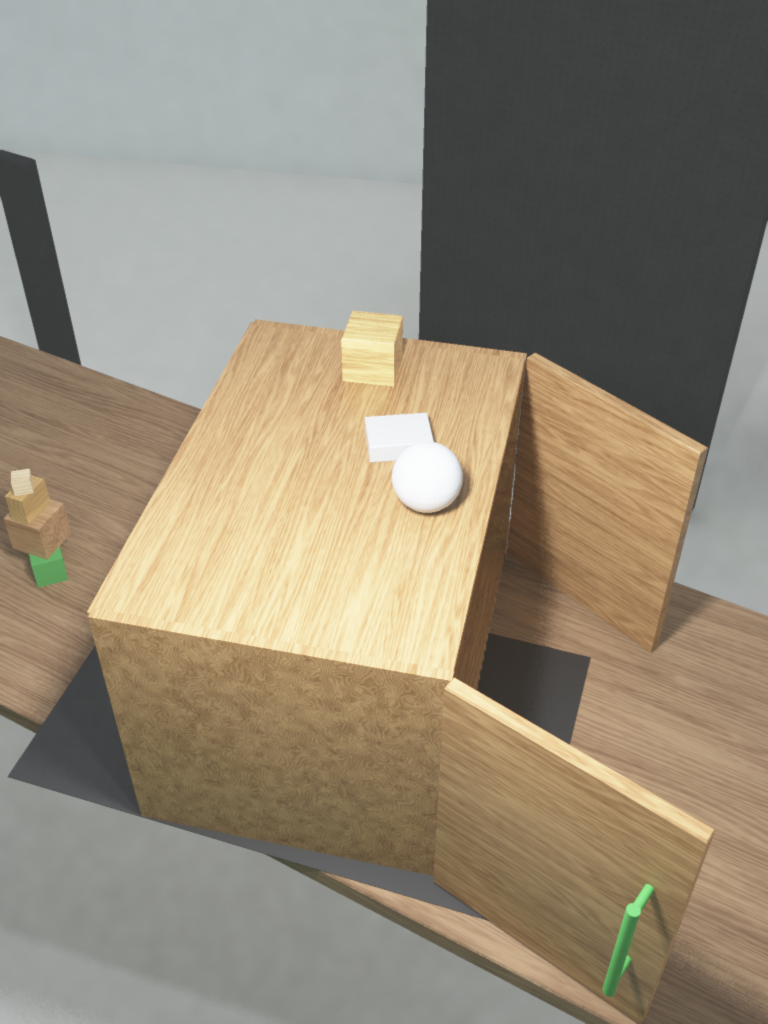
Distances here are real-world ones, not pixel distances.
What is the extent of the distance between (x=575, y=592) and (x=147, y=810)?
1.897ft

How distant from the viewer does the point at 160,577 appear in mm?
1004

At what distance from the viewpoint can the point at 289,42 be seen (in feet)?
12.499

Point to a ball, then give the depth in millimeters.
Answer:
(427, 477), 1021 millimeters

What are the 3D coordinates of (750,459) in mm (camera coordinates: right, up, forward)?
(960, 138, 2924)

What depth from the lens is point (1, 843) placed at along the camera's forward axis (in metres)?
2.100

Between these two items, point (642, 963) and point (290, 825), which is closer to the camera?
point (642, 963)

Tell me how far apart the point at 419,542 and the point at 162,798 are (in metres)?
0.389

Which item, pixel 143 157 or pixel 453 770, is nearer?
pixel 453 770

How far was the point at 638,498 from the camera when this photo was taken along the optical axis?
48.47 inches

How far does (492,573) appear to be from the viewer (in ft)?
4.688

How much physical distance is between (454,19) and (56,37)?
7.357 ft

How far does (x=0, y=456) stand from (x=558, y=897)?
1042mm

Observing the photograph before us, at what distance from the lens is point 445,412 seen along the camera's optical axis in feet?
3.877

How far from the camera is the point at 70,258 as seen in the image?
12.083 feet

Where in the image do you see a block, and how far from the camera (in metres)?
(28, 502), 1.366 metres

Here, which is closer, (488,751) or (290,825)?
(488,751)

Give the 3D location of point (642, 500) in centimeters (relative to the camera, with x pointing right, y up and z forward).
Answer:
(28.4, 1.3, 122.8)

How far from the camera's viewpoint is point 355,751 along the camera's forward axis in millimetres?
1014
